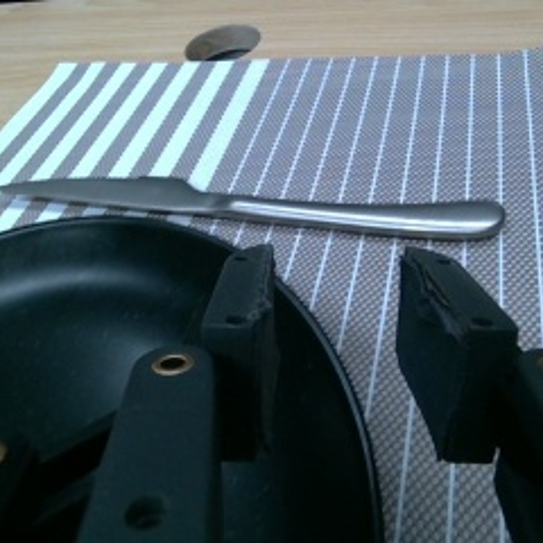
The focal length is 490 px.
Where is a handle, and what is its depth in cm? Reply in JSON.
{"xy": [453, 220], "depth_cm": 18.3}
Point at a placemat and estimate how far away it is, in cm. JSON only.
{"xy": [369, 130], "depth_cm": 23.6}
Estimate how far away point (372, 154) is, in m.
0.224
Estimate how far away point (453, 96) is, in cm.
24.2
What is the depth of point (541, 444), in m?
0.061
